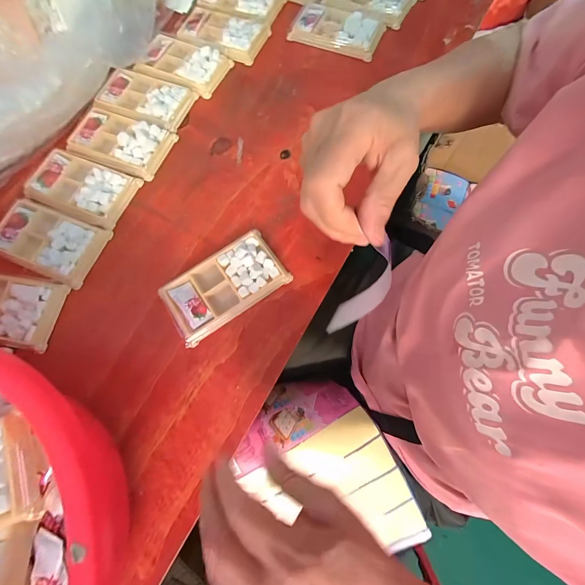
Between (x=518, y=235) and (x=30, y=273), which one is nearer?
(x=518, y=235)

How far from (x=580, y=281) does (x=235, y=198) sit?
0.337 meters

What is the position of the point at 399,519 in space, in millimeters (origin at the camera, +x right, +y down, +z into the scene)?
(132, 279, 340)

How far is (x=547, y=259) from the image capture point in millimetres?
171

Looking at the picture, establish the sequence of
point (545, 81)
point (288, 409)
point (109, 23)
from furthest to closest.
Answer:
1. point (109, 23)
2. point (288, 409)
3. point (545, 81)

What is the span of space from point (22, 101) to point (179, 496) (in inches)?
18.78

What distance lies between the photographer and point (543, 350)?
154mm

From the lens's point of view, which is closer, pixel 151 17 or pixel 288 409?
pixel 288 409

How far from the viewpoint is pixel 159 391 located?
0.296 m

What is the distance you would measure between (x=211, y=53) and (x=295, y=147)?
203mm

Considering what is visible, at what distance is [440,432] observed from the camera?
0.231 m

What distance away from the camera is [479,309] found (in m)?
0.202

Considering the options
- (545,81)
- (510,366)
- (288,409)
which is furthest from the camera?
(288,409)

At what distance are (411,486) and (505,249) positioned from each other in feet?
0.934

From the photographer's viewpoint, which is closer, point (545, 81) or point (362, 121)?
point (362, 121)

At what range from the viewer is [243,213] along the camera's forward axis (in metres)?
0.357

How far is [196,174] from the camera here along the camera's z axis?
377 millimetres

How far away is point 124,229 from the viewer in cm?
34.9

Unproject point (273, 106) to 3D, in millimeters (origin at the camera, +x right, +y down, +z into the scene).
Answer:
(-28, -273, 406)

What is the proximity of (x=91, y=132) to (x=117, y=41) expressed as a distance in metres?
0.126

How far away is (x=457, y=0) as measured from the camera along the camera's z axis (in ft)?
1.494

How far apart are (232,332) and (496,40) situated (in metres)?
0.365

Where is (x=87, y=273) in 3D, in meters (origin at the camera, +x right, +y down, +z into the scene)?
(-0.247, -0.022, 0.332)
